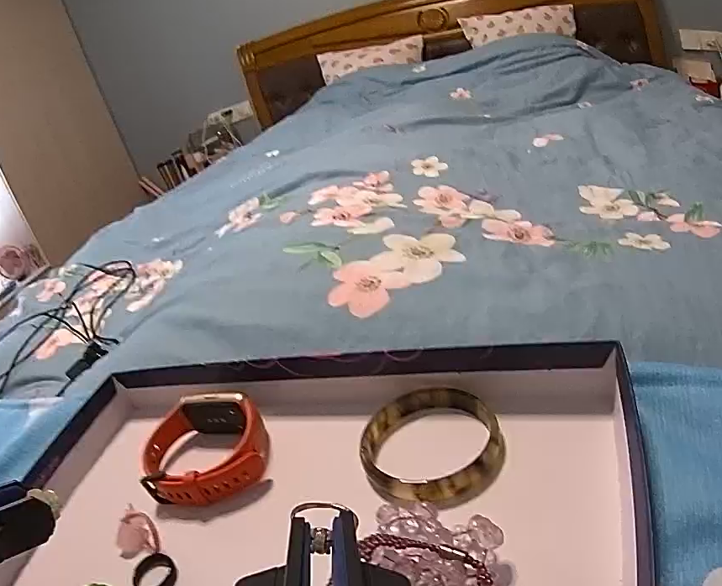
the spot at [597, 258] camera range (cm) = 48
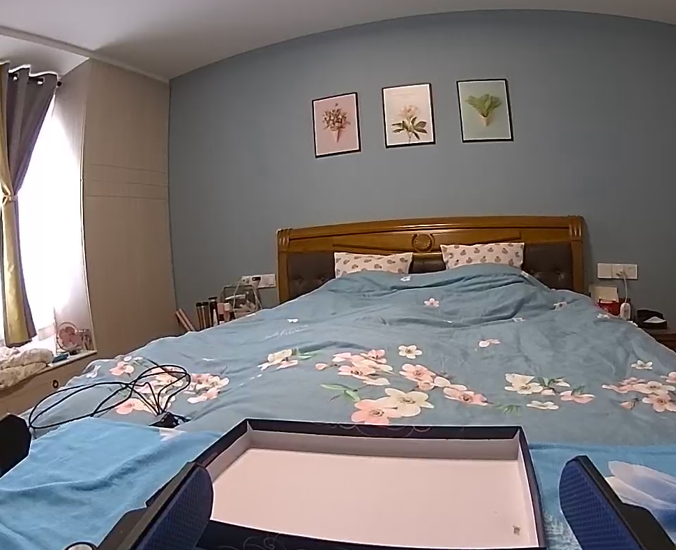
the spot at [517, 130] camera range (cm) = 222
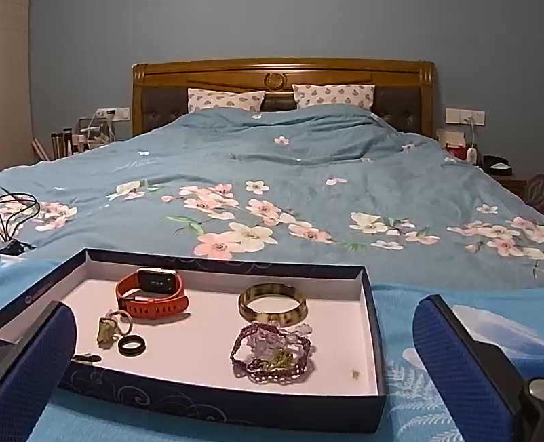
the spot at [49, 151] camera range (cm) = 273
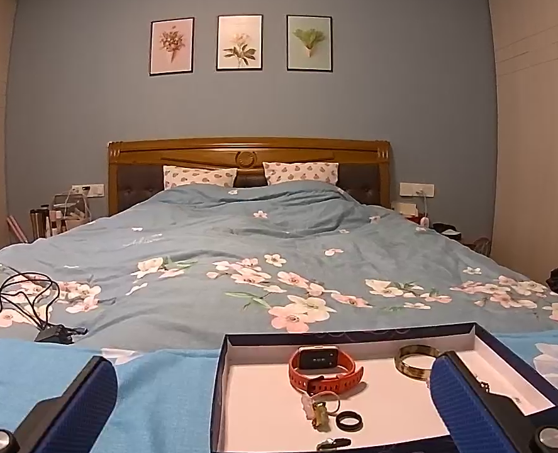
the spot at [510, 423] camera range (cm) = 7
